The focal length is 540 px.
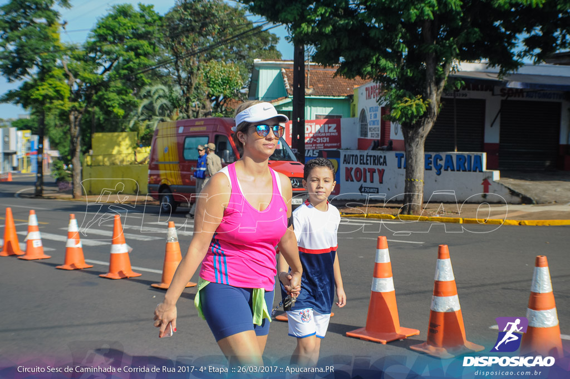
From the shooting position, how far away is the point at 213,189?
111 inches

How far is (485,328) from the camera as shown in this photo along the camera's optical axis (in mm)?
5090

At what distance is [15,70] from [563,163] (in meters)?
26.0

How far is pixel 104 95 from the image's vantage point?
93.1 ft

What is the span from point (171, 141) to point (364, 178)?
289 inches

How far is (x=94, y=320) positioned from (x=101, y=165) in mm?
28741

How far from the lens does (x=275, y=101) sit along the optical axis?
30047 millimetres

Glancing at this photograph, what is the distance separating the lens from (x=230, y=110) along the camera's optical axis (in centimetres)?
3525

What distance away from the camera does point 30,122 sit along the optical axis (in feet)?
143

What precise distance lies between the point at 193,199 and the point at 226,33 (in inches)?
925

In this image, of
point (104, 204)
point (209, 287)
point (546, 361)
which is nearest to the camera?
point (209, 287)

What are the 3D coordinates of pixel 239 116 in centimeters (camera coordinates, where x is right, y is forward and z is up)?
(-26, 302, 41)

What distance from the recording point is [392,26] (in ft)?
44.8

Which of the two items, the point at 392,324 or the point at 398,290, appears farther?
the point at 398,290

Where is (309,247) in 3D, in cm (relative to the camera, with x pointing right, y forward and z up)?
(17, 372, -40)

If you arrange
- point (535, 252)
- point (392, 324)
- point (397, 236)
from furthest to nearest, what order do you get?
point (397, 236) → point (535, 252) → point (392, 324)

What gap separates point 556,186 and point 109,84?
22084 mm

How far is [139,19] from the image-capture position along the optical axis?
28266mm

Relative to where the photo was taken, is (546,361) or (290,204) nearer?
(290,204)

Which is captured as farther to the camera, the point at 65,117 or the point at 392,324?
the point at 65,117

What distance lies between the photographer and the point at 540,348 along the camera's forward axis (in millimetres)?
3844

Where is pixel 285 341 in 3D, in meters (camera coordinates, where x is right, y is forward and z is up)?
(0.00, 4.95, -1.40)

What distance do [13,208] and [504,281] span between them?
754 inches
